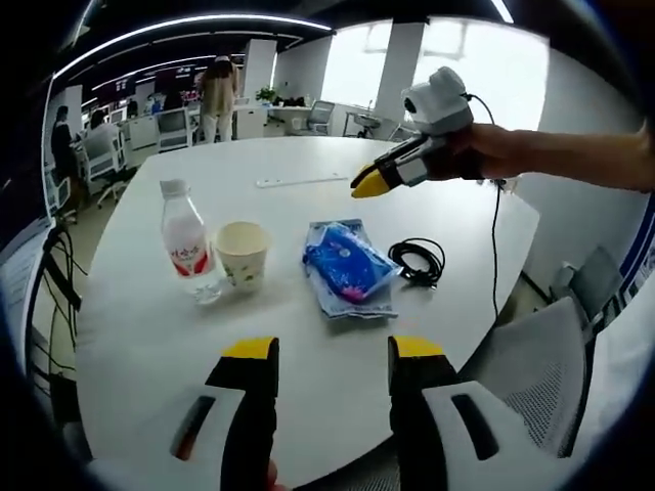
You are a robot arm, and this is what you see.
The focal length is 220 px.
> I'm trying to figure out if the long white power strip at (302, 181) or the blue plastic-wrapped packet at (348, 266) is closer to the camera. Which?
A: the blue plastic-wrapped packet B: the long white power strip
A
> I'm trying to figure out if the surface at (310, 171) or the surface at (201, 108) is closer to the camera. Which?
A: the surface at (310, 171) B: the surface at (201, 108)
A
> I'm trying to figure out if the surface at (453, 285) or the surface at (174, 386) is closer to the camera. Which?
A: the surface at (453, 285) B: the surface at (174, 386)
B
